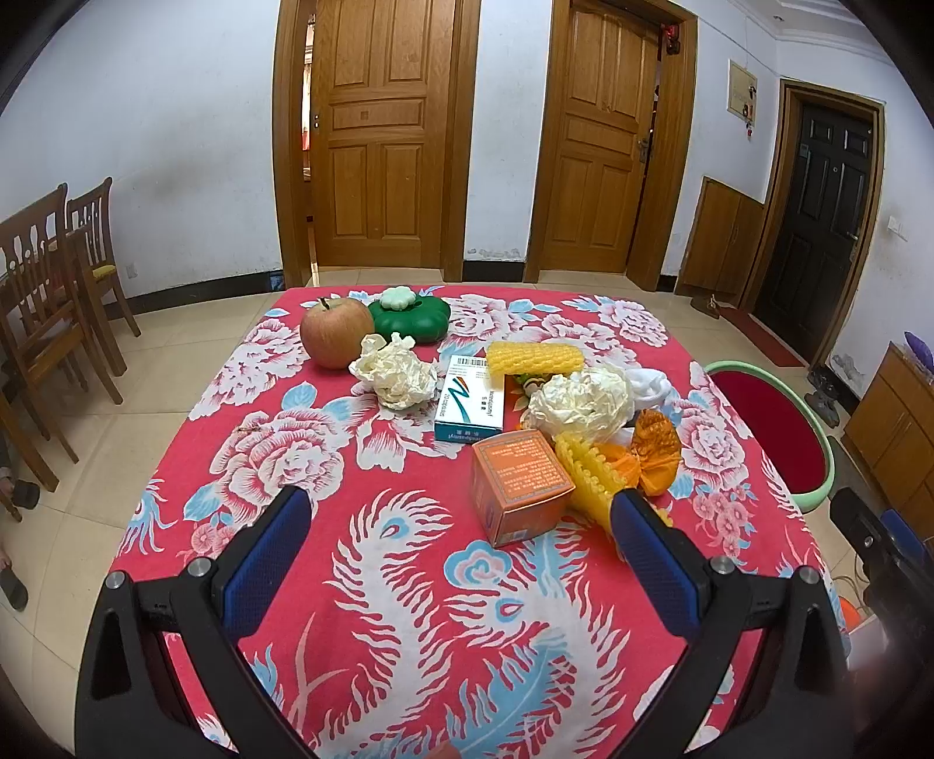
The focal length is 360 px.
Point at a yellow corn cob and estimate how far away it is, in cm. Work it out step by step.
Location: (535, 357)
Edge pixels: (486, 358), (583, 358)
Span in pixels = 583 - 486 = 97 px
True span ~ 7.6 cm
Depth = focal length * true span / span in pixels = 360 * 7.6 / 97 = 28.2 cm
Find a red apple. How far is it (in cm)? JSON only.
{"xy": [336, 333], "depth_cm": 29.4}
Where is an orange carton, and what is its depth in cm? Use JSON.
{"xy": [520, 485], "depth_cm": 18.2}
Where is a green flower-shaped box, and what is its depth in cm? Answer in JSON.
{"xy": [412, 319], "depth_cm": 36.4}
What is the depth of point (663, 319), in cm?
179.8
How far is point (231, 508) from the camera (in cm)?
19.6
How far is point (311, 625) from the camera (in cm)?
14.6
